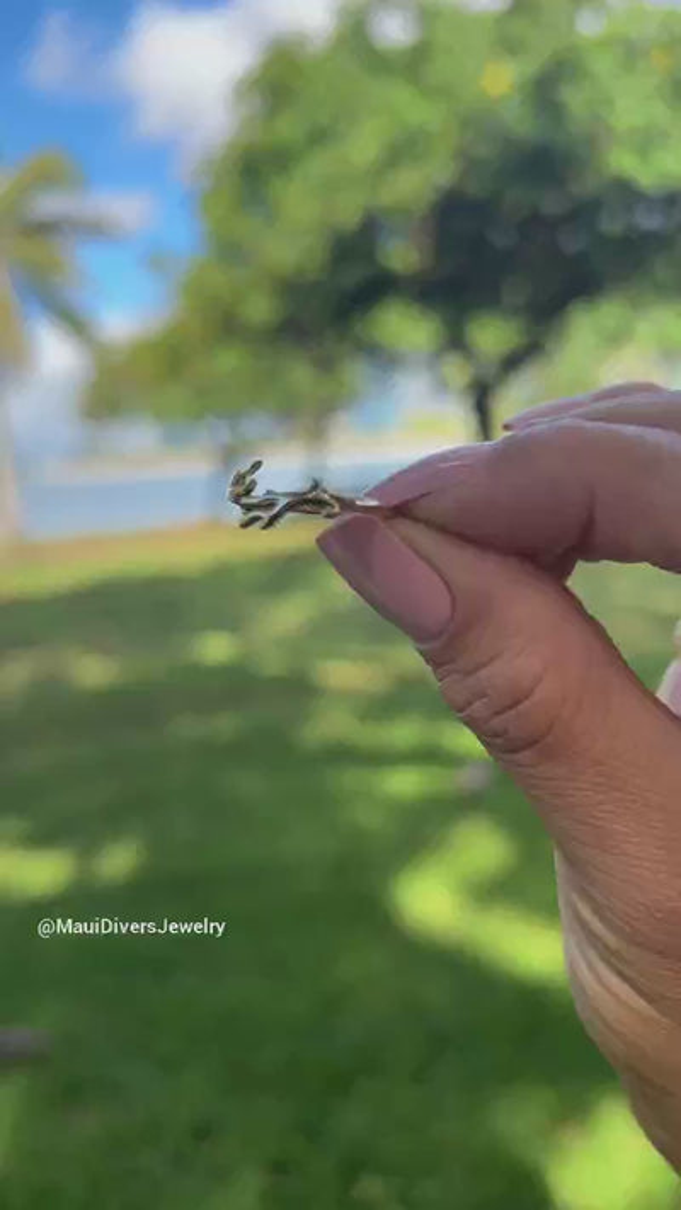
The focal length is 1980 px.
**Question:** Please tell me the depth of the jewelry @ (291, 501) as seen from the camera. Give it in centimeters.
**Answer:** 20.4

